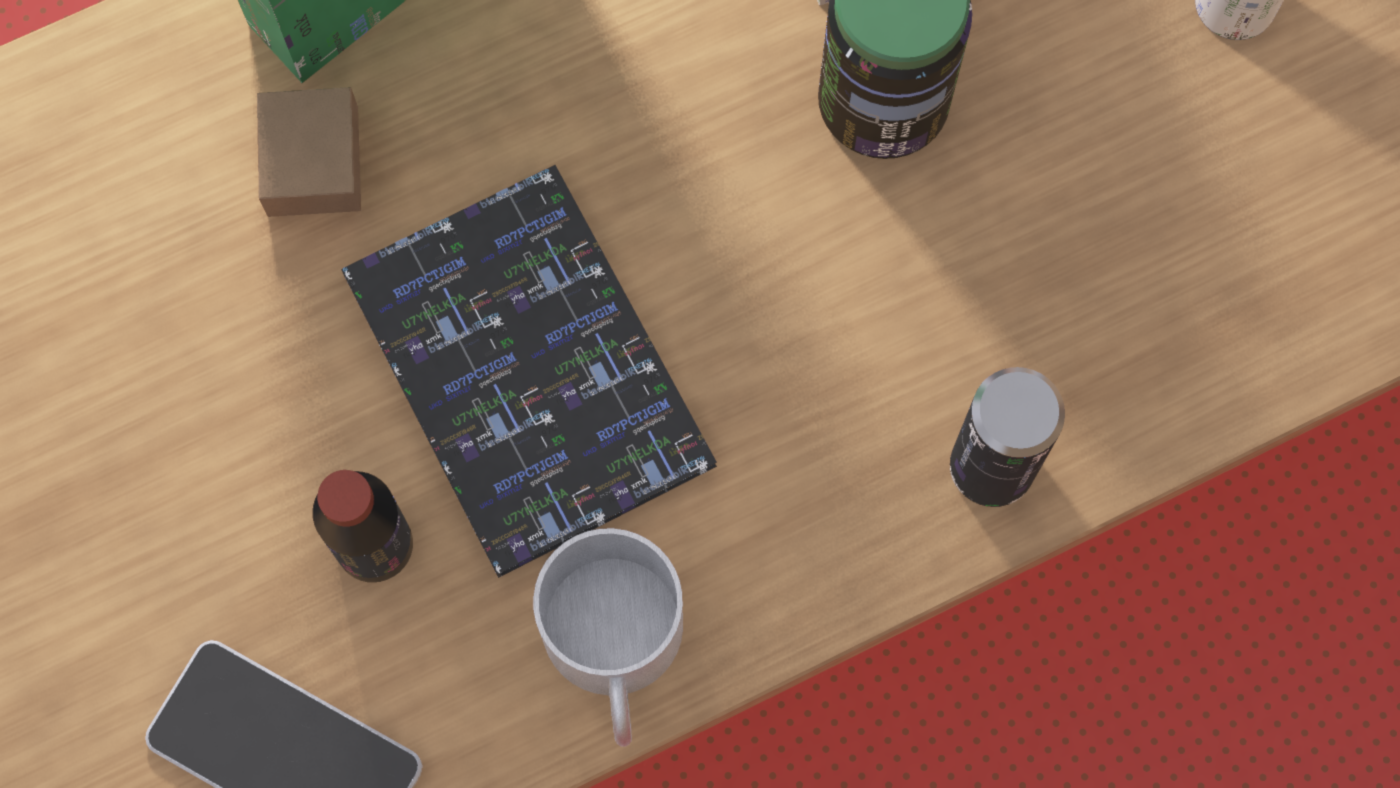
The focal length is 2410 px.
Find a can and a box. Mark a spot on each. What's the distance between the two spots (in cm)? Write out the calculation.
Can: pixel (1006, 436), depth ≈ 136.3 cm
Box: pixel (308, 152), depth ≈ 151.6 cm
Offset across the image ≈ 45.5 cm
Depth offset = 151.6 − 136.3 = 15.3 cm
Distance = √(offset across the image² + depth offset²) = √(45.5² + 15.3²) = 48.0 cm
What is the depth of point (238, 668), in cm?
145.4
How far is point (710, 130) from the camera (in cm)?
155.7
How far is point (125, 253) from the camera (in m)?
1.53
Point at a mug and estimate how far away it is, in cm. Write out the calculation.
Position in the image: (610, 616)
Opposite edges: (559, 548), (661, 673)
Span in the image = √((661 − 559)² + (673 − 548)²) = 161 px
True span ≈ 9.5 cm
Distance from the camera = focal length × true span / span in the image = 2410 × 9.5 / 161 = 142.2 cm
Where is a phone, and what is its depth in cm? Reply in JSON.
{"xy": [269, 732], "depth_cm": 144.3}
